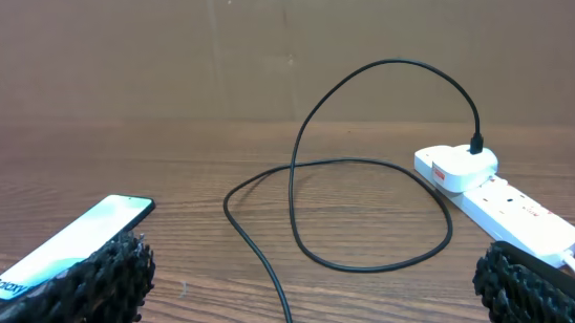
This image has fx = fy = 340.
<question>How far do the arm's fingertips sit from the phone near (116, 214)? No need to be exact. Answer in a sentence.</question>
<answer>The distance from the fingertips to the phone near (116, 214) is 41 centimetres.</answer>
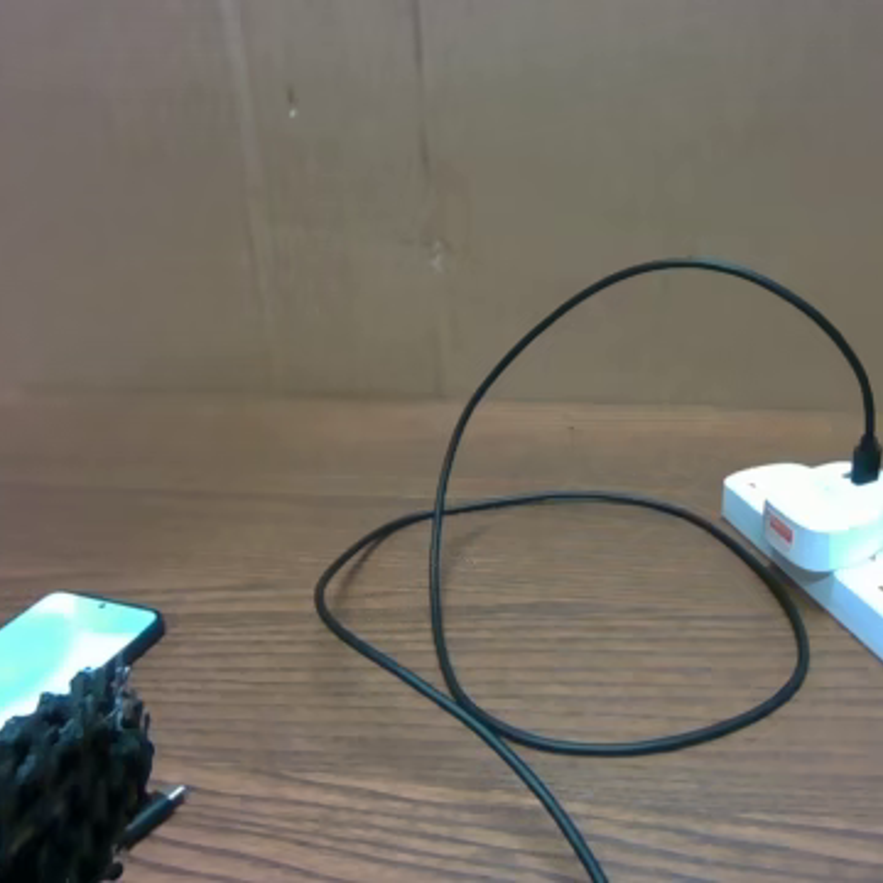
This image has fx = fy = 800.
<question>How far do the arm's fingertips sit from the phone near (77, 634)? No need to be exact. Answer in a sentence.</question>
<answer>The distance from the fingertips to the phone near (77, 634) is 37 centimetres.</answer>
